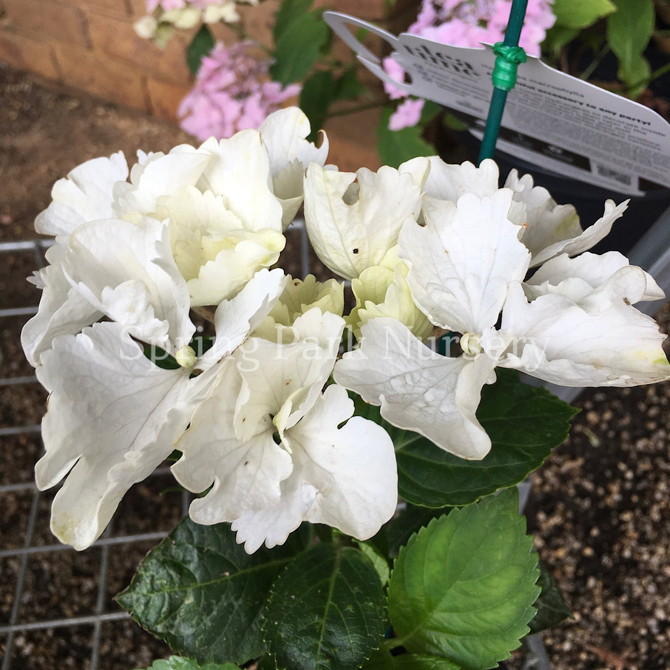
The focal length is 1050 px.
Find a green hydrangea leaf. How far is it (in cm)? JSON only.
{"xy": [208, 591], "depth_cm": 43.6}
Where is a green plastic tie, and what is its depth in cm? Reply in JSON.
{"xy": [506, 65], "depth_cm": 38.7}
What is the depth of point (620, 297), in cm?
34.5
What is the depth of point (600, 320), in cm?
34.6
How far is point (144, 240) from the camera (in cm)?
35.1
